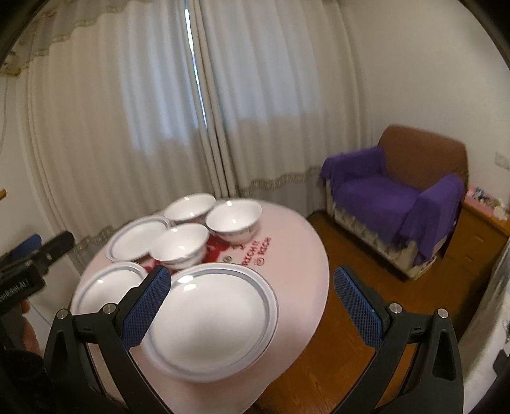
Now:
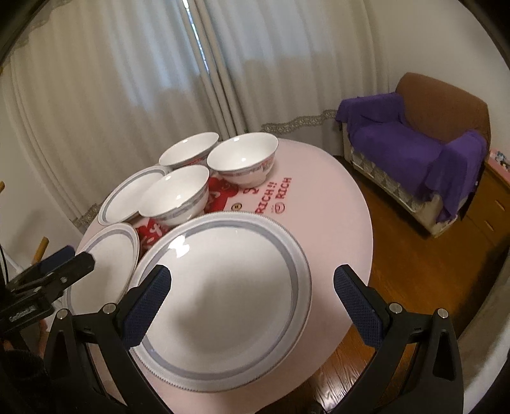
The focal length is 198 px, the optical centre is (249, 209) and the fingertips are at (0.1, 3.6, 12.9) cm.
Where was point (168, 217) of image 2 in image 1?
[174, 263]
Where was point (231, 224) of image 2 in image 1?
[222, 272]
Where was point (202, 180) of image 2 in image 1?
[202, 238]
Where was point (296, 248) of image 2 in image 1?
[269, 291]
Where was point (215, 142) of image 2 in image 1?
[213, 205]
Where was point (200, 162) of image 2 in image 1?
[199, 221]
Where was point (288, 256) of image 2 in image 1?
[264, 296]
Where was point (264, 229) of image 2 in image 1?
[247, 276]
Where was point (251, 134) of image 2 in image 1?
[241, 201]
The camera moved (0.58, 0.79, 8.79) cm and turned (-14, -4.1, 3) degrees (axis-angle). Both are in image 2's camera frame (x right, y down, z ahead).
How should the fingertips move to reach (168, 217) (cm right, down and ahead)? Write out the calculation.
Match in image 1: (174, 263)
Lens distortion: too large to triangulate
Depth ≈ 22.7 cm
Right of the camera ≈ -10.0 cm
Down from the camera ≈ 1.0 cm
Offset = (right, down, depth) - fingertips = (-10.0, 1.0, 22.7) - (0.1, 3.6, 12.9) = (-10.1, -2.6, 9.8) cm
Is that point where the fingertips would close? no
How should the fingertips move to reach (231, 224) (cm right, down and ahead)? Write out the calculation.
Match in image 1: (222, 272)
Lens distortion: too large to triangulate
Depth ≈ 23.4 cm
Right of the camera = (x - centre x) · depth / focal length = (231 - 249) · 23.4 / 198 = -2.1 cm
Down from the camera = (y - centre y) · depth / focal length = (224 - 209) · 23.4 / 198 = 1.8 cm
Offset = (right, down, depth) - fingertips = (-2.1, 1.8, 23.4) - (0.1, 3.6, 12.9) = (-2.2, -1.8, 10.5) cm
Is that point where the fingertips would close? no
